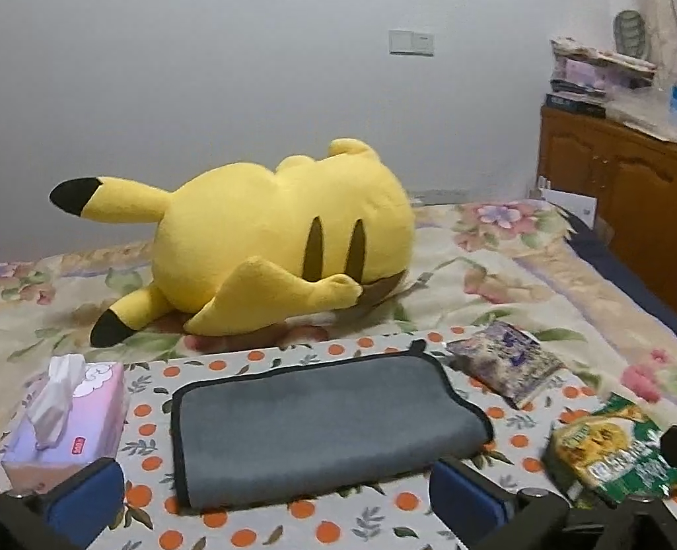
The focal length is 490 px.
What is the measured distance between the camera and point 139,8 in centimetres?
137.0

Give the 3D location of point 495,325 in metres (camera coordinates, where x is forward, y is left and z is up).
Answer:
(0.618, -0.206, -0.060)

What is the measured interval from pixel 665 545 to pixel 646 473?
0.40m

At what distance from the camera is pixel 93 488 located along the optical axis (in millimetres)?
107

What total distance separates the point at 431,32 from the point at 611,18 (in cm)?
95.9

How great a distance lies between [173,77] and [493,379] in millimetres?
1434

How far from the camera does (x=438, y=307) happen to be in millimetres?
767

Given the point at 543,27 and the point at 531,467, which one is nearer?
the point at 531,467

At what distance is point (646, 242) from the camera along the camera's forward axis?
141.0 cm

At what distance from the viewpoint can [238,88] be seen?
5.179ft

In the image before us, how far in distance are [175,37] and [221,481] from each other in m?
1.51

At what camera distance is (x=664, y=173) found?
1.29 m

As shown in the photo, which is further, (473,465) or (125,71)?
(125,71)

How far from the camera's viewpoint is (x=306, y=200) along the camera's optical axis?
0.69 m

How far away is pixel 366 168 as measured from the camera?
71.8 centimetres

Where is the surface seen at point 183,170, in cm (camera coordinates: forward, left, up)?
(164.0, 52.9, 38.0)

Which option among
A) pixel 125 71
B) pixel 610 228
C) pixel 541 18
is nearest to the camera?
pixel 125 71

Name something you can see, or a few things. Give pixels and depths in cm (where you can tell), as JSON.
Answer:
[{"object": "purple snack bag", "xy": [506, 360], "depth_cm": 55.2}, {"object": "orange-dotted cloth", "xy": [275, 545], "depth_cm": 34.7}, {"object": "grey towel", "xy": [321, 427], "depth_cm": 46.5}, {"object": "big yellow plush", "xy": [275, 248]}, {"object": "green packet", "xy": [613, 453], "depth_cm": 39.3}, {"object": "pink tissue box", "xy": [64, 420], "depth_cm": 36.8}]
